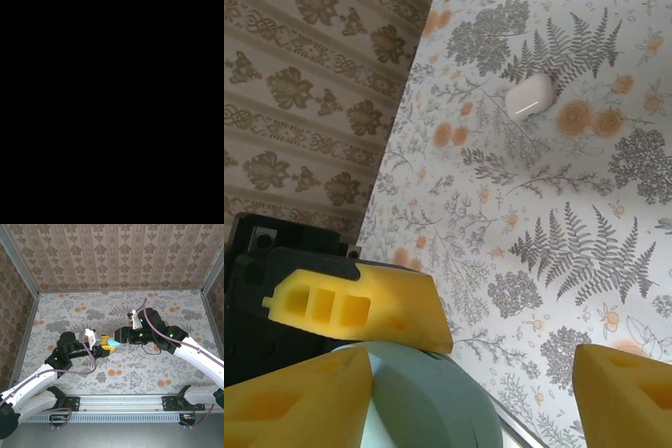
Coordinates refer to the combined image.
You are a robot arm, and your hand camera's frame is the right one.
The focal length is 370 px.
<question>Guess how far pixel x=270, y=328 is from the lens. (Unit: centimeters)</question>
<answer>Around 15.5 centimeters.</answer>
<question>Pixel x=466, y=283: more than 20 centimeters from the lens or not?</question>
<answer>Yes.</answer>
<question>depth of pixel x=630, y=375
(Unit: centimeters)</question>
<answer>Around 7.0 centimeters.</answer>
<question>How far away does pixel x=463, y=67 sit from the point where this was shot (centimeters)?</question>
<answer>Around 53.4 centimeters.</answer>
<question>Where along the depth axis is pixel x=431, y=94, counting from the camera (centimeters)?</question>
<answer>Around 58.4 centimeters.</answer>
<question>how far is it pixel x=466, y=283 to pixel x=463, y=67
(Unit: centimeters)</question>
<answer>Around 31.3 centimeters.</answer>
